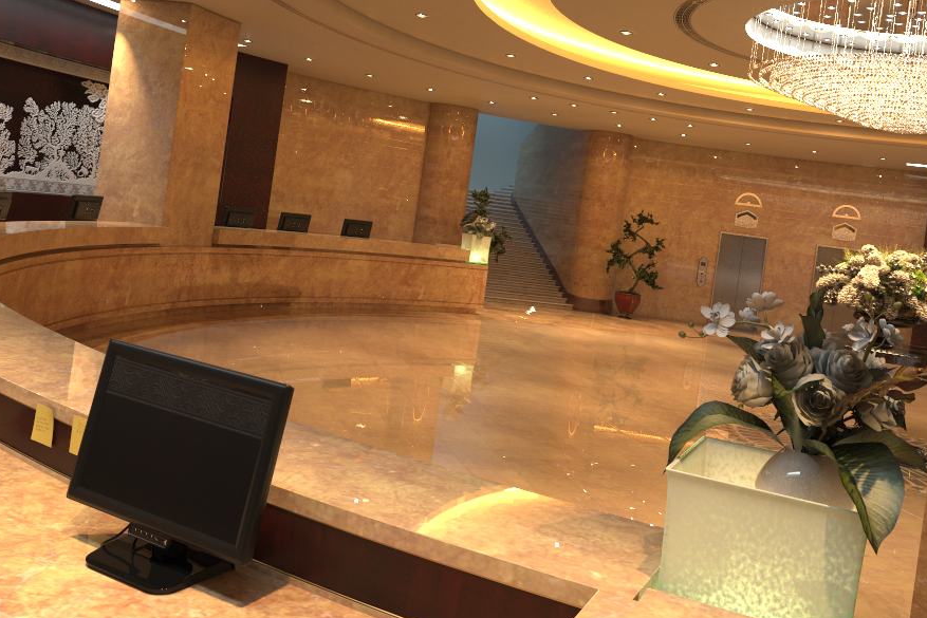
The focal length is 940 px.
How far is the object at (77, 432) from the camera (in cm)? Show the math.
Opposite edges: (80, 415), (73, 454)
Real size ~ 11.3 cm
Size in the image = sqrt((80 - 73)**2 + (454 - 415)**2) = 40 px
Distance = focal length * real size / size in the image = 940 * 11.3 / 40 = 265.6 cm
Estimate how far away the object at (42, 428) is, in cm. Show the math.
Opposite edges: (47, 406), (41, 443)
Real size ~ 11.2 cm
Size in the image = sqrt((47 - 41)**2 + (443 - 406)**2) = 37 px
Distance = focal length * real size / size in the image = 940 * 11.2 / 37 = 284.5 cm
